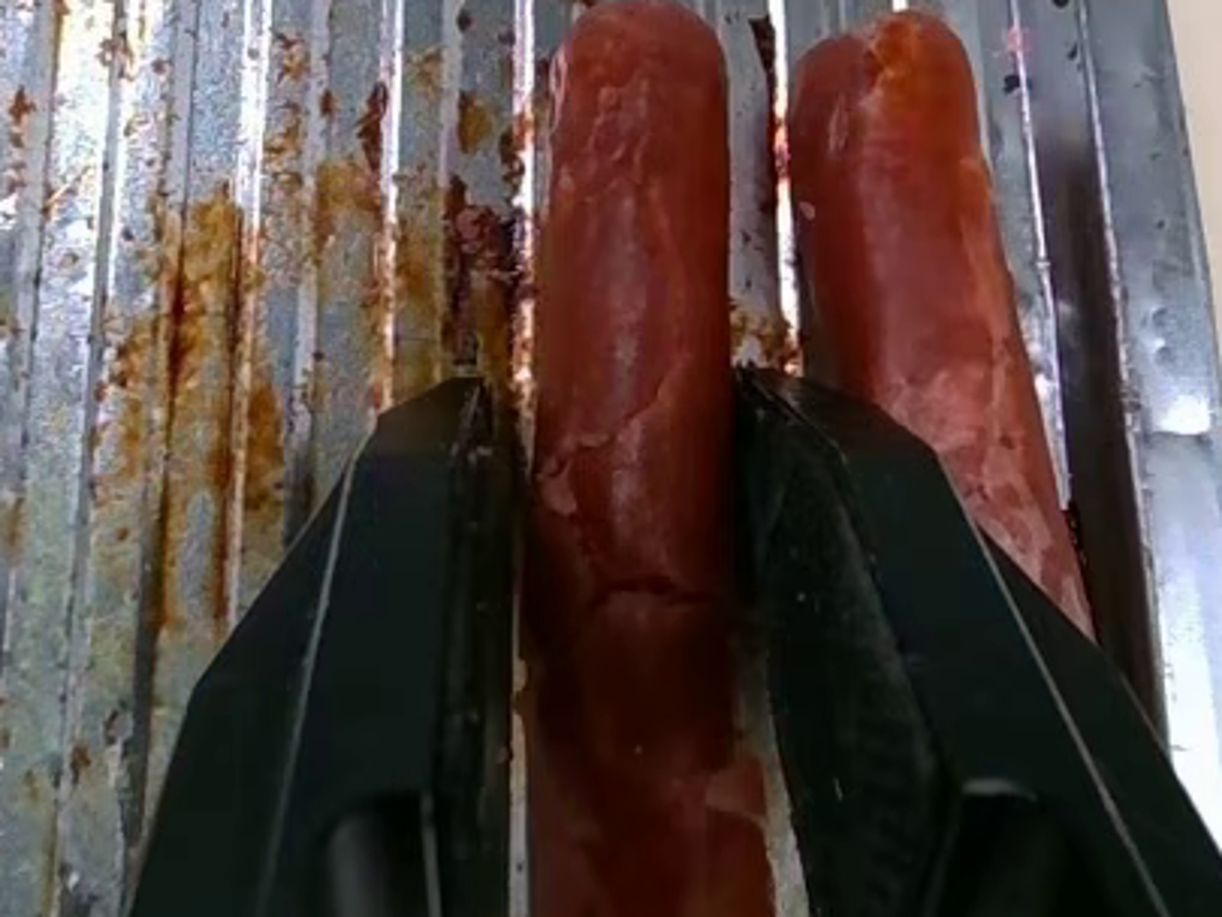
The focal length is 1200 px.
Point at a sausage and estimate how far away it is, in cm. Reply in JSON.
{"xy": [635, 484], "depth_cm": 8.8}
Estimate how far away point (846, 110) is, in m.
0.11
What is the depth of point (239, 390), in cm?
10.8
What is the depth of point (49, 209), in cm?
11.2
